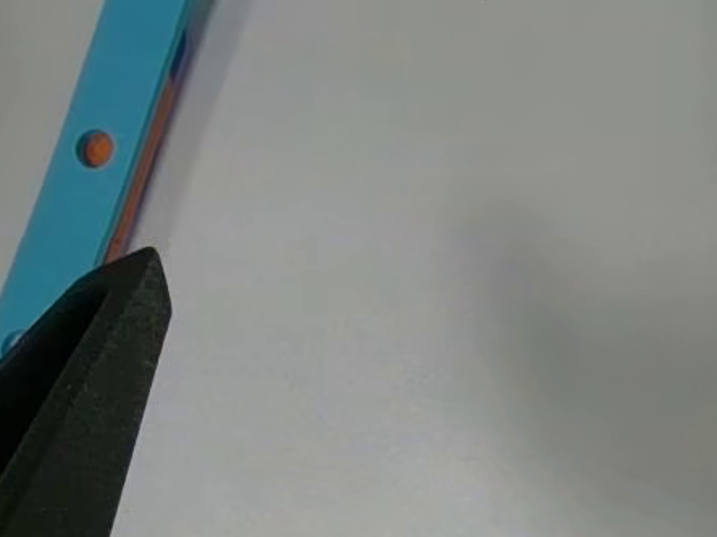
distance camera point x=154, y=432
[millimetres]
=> Estimated at 253 mm.
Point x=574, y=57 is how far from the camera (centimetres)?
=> Its depth is about 24.2 cm.
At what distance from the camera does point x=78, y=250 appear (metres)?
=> About 0.253 m.
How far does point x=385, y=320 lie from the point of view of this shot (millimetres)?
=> Depth: 243 mm.
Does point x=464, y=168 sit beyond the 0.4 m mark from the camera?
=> no
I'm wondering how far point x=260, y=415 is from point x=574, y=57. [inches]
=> Best guess: 4.3 in.
